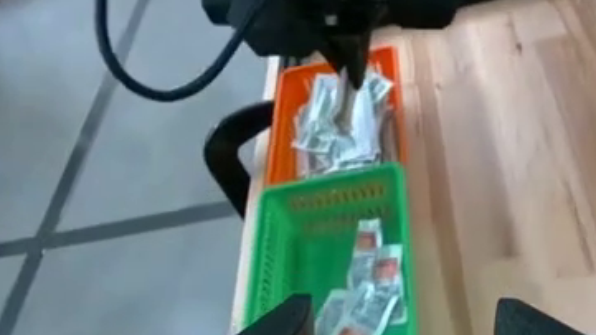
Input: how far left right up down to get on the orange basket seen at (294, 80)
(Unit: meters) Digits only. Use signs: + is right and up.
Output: [-0.079, 0.022]
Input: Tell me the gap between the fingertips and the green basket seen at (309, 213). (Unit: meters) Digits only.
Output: 0.322
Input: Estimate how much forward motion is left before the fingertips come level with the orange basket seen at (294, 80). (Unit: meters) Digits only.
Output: 0.422
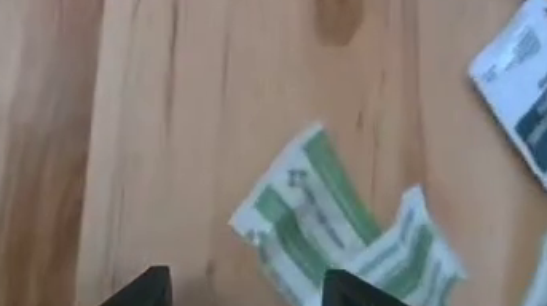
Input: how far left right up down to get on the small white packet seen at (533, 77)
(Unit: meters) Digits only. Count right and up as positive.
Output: [0.099, 0.039]
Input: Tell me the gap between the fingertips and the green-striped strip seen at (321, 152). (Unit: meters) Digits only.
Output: 0.041
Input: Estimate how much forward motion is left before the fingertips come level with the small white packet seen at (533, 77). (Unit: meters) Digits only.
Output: 0.081
